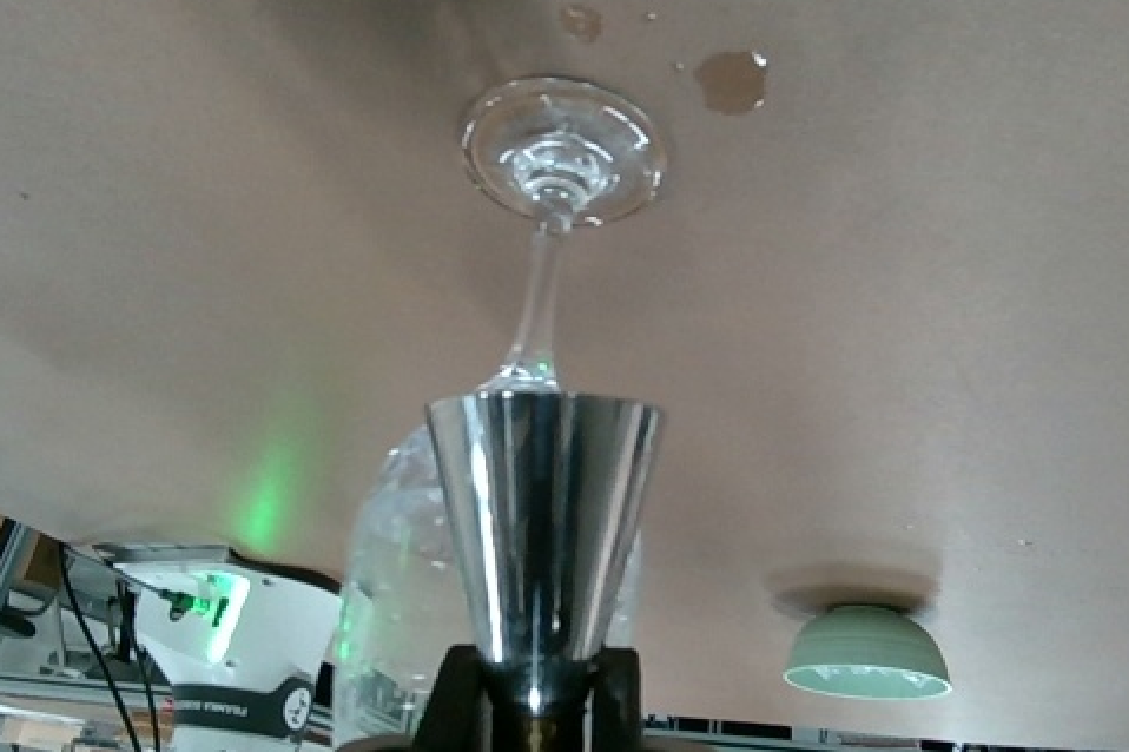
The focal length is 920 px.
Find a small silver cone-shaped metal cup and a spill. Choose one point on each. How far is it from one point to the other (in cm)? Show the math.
Small silver cone-shaped metal cup: at (545, 467), depth: about 13.7 cm
Spill: at (734, 78), depth: about 27.0 cm
Offset in the image plane: about 11.4 cm
Depth offset = 27.0 - 13.7 = 13.3 cm
Straight-line distance = sqrt(offset in the image plane^2 + depth offset^2) = sqrt(11.4^2 + 13.3^2) = 17.5 cm
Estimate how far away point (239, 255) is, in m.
0.388
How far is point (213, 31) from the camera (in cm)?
27.7
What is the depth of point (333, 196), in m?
0.343
